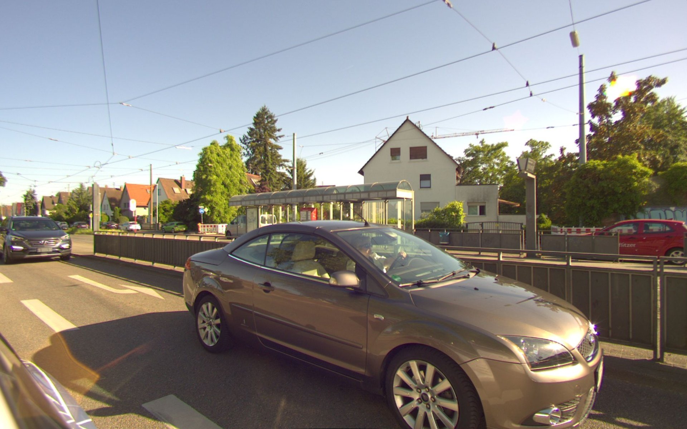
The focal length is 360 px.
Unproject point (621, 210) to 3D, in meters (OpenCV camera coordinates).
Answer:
(14.60, -0.14, 18.42)

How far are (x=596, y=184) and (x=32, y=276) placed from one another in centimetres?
2393

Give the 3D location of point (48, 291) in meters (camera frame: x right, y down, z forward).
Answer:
(-6.20, 1.62, 7.64)

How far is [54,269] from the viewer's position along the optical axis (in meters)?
11.2

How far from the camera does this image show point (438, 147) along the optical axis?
35.3 metres

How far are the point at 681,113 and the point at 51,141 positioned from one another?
53.2 metres

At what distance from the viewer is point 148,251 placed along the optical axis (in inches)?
433

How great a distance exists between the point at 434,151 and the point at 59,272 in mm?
31711

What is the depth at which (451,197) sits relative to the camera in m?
35.1

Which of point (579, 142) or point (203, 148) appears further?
point (203, 148)

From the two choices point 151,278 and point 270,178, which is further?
point 270,178

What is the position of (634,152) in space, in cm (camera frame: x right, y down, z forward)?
(1775, -353, 2139)

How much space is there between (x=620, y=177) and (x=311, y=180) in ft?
169

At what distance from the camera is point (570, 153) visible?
24.6m

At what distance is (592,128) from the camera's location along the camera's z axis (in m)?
22.8

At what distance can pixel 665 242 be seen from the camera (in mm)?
11594

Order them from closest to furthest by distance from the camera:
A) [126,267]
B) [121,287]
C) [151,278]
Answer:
1. [121,287]
2. [151,278]
3. [126,267]

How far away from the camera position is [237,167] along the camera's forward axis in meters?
49.4

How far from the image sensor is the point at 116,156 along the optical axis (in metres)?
20.6

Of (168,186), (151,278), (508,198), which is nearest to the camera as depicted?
(151,278)

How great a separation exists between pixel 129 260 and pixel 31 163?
56.0 feet

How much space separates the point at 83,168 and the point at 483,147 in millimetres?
50045

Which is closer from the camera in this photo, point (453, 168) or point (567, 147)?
point (567, 147)
